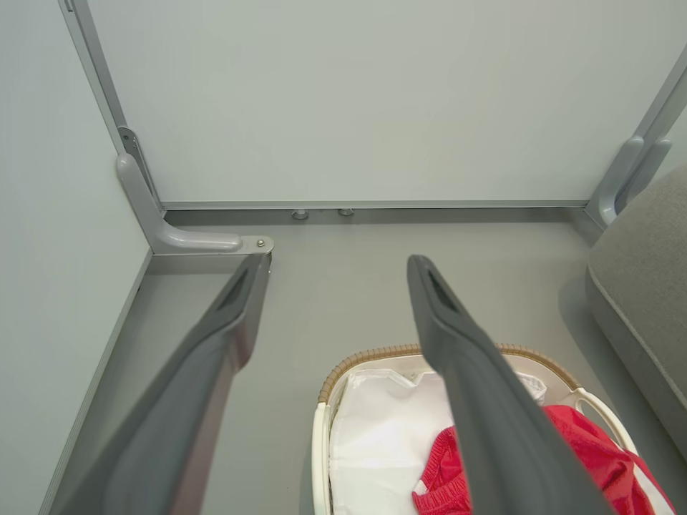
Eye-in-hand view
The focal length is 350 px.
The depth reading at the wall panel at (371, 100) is 58.1 cm.
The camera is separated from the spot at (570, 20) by 52.5 cm.
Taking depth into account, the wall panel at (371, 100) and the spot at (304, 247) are 31.3 cm apart.
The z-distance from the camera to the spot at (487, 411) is 6.6 cm.
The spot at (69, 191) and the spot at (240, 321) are 41.7 cm apart.
